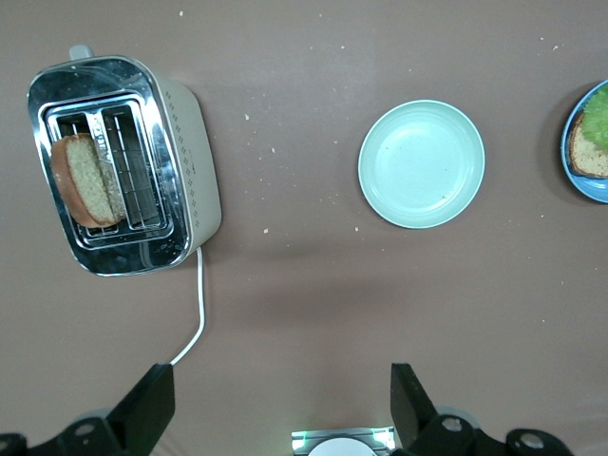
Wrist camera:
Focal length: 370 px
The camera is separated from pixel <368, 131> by 0.584 metres.
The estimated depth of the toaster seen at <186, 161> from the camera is 0.452 metres.
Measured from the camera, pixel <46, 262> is 0.631 metres away.
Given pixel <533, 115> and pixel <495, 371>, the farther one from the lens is pixel <495, 371>.
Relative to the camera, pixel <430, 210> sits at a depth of 0.602 metres.
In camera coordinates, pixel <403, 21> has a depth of 0.550 metres.
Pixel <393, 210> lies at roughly 0.600 metres from the camera.
